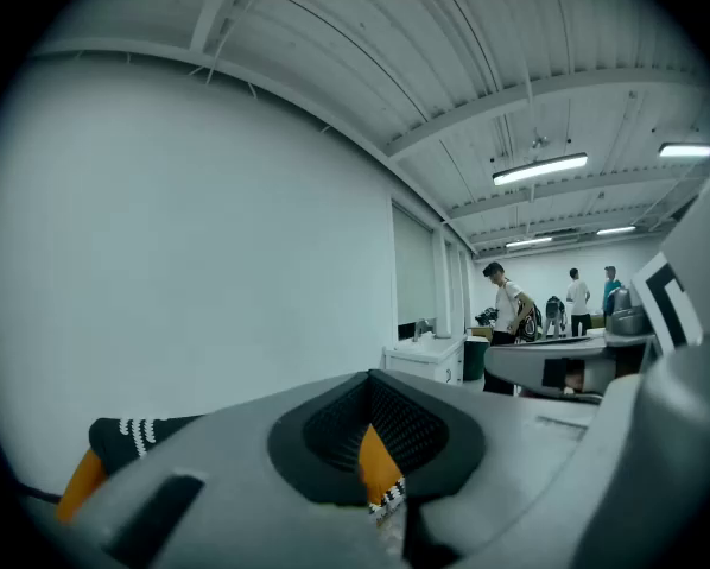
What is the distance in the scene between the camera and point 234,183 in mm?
788

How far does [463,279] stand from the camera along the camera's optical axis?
4.062m

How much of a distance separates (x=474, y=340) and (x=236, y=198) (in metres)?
2.781

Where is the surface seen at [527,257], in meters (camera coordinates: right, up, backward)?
(4.918, 0.799, -3.876)

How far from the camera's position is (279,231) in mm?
966

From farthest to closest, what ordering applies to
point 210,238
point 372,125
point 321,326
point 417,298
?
point 417,298
point 372,125
point 321,326
point 210,238

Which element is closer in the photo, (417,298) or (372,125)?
(372,125)

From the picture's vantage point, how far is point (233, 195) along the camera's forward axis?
788 mm

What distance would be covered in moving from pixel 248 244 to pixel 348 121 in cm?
140.4

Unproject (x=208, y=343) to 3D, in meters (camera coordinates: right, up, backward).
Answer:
(-0.670, -0.269, -0.670)

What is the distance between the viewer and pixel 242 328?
2.594 feet

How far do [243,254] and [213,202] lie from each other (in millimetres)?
313

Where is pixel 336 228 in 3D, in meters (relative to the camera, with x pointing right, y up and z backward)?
(-0.133, 0.403, -1.261)

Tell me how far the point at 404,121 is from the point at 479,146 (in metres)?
0.900

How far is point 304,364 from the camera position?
39.08 inches

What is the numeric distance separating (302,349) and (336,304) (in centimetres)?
37.2

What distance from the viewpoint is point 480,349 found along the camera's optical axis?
78.30 inches

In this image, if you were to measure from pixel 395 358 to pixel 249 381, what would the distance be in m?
1.086

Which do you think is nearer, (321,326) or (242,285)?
(242,285)

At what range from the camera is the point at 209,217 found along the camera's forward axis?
2.325 ft

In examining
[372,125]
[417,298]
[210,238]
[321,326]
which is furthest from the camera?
[417,298]

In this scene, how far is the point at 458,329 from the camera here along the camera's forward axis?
336.1 cm

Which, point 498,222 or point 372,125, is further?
point 498,222
